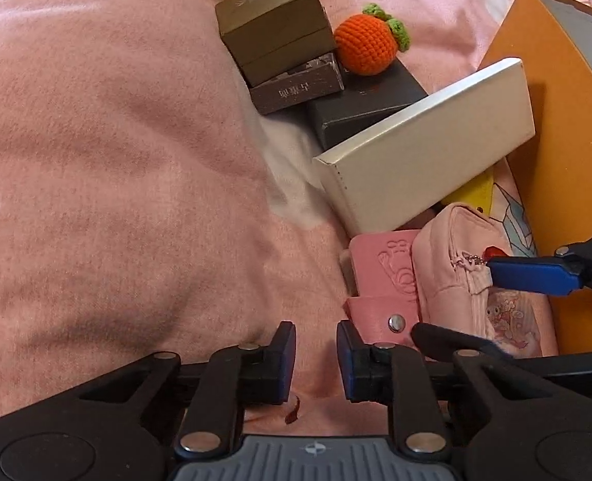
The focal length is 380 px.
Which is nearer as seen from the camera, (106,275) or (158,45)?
(106,275)

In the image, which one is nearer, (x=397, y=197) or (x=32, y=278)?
(x=32, y=278)

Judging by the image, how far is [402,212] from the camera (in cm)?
21.4

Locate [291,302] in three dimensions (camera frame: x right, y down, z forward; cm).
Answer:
(-0.2, 2.9, 17.5)

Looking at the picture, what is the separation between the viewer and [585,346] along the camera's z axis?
0.189 m

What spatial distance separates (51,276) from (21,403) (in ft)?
0.104

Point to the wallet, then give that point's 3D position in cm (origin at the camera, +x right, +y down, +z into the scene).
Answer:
(382, 276), at (4.6, 1.9, 20.2)

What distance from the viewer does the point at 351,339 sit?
0.123 m

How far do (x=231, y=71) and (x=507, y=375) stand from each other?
0.180m

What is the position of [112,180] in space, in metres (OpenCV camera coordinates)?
(-0.054, -0.017, 0.103)

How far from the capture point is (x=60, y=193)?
0.088 m

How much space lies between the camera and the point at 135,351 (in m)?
0.095

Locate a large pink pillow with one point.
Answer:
[81,127]

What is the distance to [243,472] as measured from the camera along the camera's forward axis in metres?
0.054

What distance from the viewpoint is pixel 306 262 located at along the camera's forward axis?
0.192m

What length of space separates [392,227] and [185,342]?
0.473ft

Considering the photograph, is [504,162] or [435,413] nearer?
[435,413]

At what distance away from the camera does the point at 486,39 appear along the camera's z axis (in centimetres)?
30.3

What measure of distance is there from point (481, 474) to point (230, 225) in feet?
0.383
